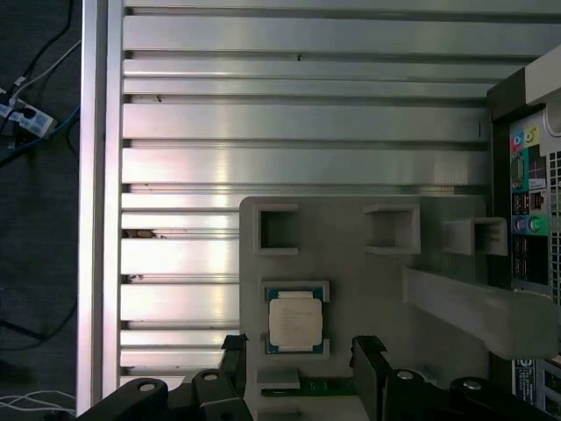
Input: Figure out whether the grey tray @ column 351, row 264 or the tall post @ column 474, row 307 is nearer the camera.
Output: The tall post, I think.
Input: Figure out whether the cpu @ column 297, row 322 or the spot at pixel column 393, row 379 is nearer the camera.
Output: The spot at pixel column 393, row 379, I think.
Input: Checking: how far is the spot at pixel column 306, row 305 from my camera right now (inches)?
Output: The camera is 11.1 in from the spot at pixel column 306, row 305.
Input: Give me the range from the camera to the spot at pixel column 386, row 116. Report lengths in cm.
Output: Around 31.0 cm.
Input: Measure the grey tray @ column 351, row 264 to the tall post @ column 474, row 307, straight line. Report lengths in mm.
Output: ~119 mm
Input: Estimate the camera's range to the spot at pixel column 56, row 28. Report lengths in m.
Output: It's about 1.129 m away.
